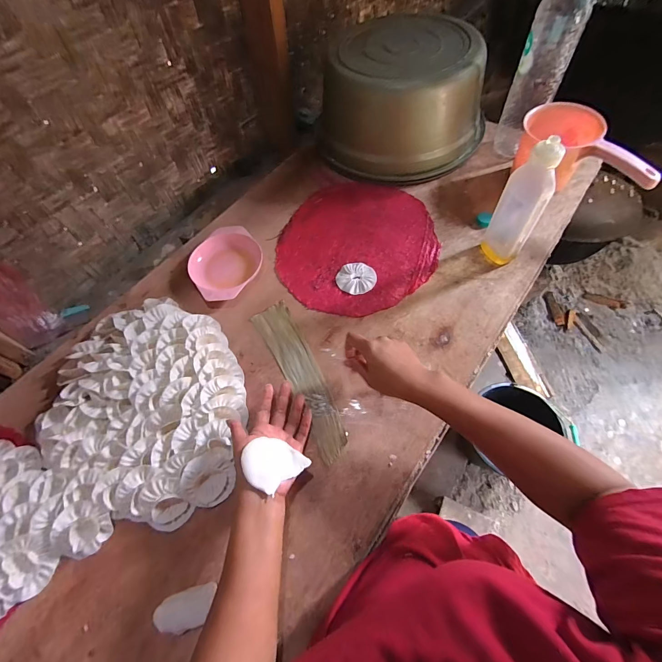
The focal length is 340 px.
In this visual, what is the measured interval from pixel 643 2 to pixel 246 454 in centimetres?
210.4

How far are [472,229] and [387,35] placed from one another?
1.581 ft

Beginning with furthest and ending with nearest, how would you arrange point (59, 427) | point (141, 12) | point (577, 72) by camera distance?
point (577, 72)
point (141, 12)
point (59, 427)

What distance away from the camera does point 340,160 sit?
0.82m

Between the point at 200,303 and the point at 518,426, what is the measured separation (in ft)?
1.86

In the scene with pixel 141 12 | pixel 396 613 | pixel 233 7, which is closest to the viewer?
pixel 396 613

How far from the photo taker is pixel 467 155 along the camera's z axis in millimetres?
799

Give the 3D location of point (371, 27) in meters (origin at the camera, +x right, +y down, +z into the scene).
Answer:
(0.094, -0.702, 0.780)

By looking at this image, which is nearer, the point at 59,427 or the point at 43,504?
the point at 43,504

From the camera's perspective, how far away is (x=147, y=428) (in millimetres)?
517

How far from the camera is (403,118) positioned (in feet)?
2.39

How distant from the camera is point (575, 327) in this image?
5.256 feet

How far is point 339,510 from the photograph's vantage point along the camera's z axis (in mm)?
465

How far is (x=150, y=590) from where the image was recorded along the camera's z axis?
0.43 m

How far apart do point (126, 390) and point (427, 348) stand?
0.51 m

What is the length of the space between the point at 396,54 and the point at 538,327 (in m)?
1.37

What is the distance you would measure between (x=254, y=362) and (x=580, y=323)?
5.485 ft

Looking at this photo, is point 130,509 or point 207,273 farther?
point 207,273

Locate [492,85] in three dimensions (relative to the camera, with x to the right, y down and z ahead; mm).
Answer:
(817, -1243, 1706)

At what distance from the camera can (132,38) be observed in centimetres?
63.4

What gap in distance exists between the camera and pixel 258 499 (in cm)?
40.1

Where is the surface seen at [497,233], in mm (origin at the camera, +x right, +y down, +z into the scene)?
(304, -178, 615)

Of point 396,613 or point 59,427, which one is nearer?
point 396,613
